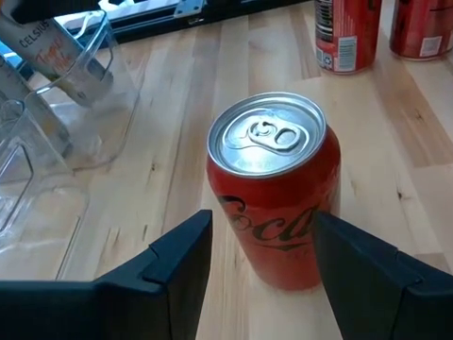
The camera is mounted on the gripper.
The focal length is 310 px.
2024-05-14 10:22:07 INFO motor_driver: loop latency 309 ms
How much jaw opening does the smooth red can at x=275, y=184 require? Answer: 0.057 meters
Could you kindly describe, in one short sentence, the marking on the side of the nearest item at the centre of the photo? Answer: It has dark, flowing script lettering on its side.
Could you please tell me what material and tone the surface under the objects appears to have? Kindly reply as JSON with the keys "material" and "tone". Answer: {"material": "wood", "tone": "light"}
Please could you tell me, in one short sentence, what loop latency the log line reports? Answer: The log line reports a loop latency of 309 ms.
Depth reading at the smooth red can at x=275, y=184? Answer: 0.124 meters
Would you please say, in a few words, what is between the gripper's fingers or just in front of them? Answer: A red soda can
